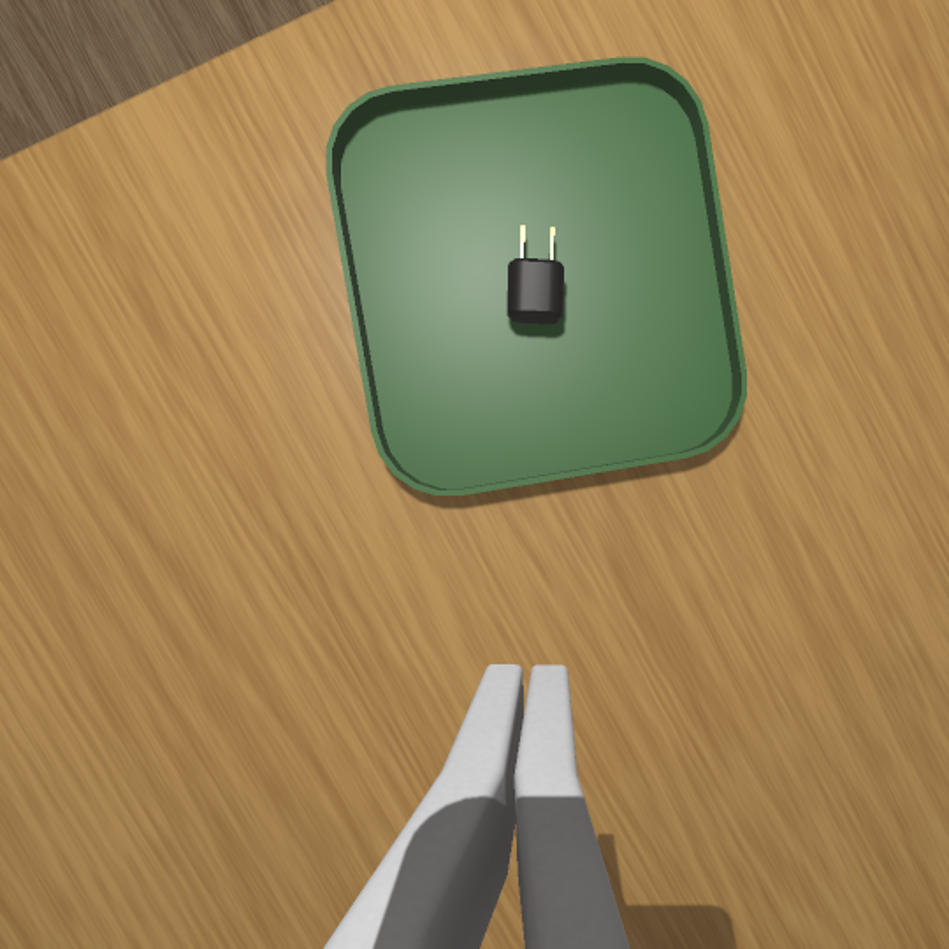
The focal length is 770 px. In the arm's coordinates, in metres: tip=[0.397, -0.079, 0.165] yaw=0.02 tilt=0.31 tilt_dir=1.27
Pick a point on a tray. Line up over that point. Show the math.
Tray: at (619, 245)
Spot straight below the gripper: (526, 531)
Error right in the picture ≈ 0.042 m
Error up in the picture ≈ 0.130 m
Picture right, in the arm's axes = (cos(yaw), sin(yaw)) = (cos(0.02), sin(0.02)) = (1.000, 0.020)
Picture up, in the arm's axes = (-sin(yaw), cos(yaw)) = (-0.020, 1.000)
Move = error right × picture right + error up × picture up = 0.042 × (1.000, 0.020) + 0.130 × (-0.020, 1.000) = (0.039, 0.131) m
New position = tip + move = (0.397, -0.079) + (0.039, 0.131) = (0.436, 0.052) m
Length of the move = √(0.039² + 0.131²) = 0.137 m
Already lined up (within 0.02 m)? 0.137 ≥ 0.02, so no
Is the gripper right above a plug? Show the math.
Plug: at (535, 287)
Spot straight below the gripper: (526, 531)
Error right in the picture ≈ 0.003 m
Error up in the picture ≈ 0.105 m
Picture right, in the arm's axes = (cos(yaw), sin(yaw)) = (cos(0.02), sin(0.02)) = (1.000, 0.020)
Picture up, in the arm's axes = (-sin(yaw), cos(yaw)) = (-0.020, 1.000)
Move = error right × picture right + error up × picture up = 0.003 × (1.000, 0.020) + 0.105 × (-0.020, 1.000) = (0.001, 0.105) m
New position = tip + move = (0.397, -0.079) + (0.001, 0.105) = (0.398, 0.026) m
Length of the move = √(0.001² + 0.105²) = 0.105 m
Lined up (within 0.02 m)? 0.105 ≥ 0.02, so no
